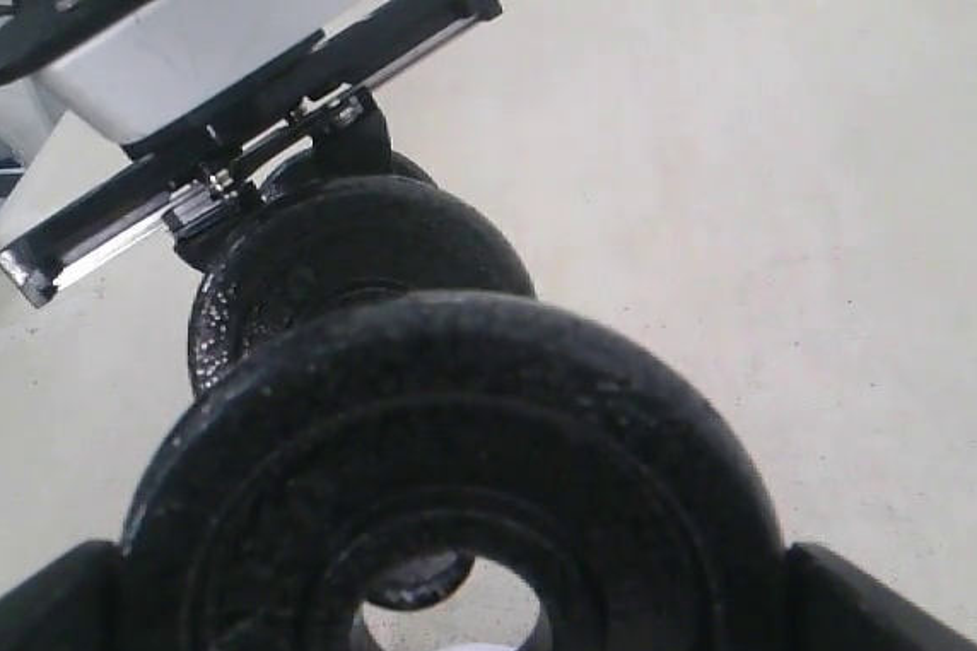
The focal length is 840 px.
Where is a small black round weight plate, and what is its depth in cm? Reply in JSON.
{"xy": [497, 428], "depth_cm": 9.0}
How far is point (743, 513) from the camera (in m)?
0.09
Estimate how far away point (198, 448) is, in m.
0.09
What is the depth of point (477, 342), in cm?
8.8
